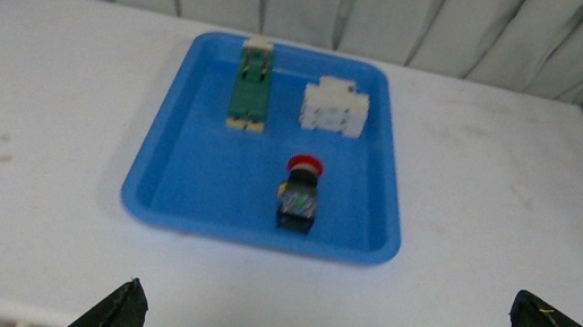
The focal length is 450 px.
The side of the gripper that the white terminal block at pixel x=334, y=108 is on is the right.
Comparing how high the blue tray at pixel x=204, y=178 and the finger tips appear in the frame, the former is higher.
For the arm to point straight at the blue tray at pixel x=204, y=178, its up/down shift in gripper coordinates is 15 cm down.
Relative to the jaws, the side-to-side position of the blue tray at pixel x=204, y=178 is 9 cm left.
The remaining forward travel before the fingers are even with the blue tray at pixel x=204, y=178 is 33 cm.
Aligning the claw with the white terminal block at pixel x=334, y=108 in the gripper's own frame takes 5 cm right and 11 cm down.
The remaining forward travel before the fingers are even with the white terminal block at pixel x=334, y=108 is 42 cm.
